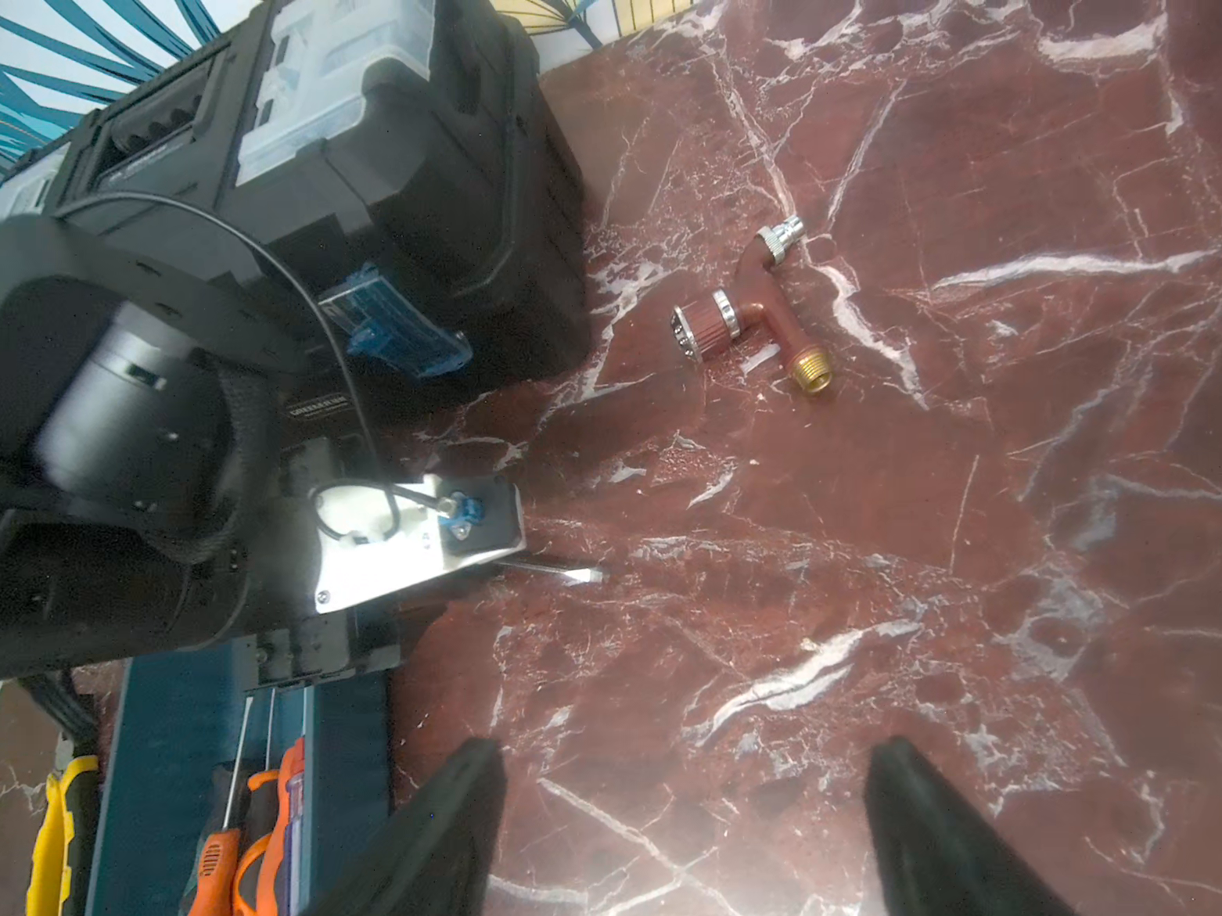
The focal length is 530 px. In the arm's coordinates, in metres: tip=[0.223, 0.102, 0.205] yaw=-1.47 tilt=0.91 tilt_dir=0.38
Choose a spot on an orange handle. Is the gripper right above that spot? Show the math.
Orange handle: pixel (226, 838)
Spot straight below the gripper: (812, 726)
Error right in the picture ≈ -0.347 m
Error up in the picture ≈ -0.064 m
Picture right, in the arm's axes = (cos(yaw), sin(yaw)) = (cos(-1.47), sin(-1.47)) = (0.101, -0.995)
Picture up, in the arm's axes = (-sin(yaw), cos(yaw)) = (0.995, 0.101)
Move = error right * picture right + error up * picture up = -0.347 * (0.101, -0.995) + (-0.064) * (0.995, 0.101) = (-0.099, 0.339) m
Target = tip + move = (0.223, 0.102) + (-0.099, 0.339) = (0.124, 0.441) m
Length of the move = sqrt((-0.099)^2 + 0.339^2) = 0.353 m
Lined up (within 0.02 m)? 0.353 >= 0.02, so no
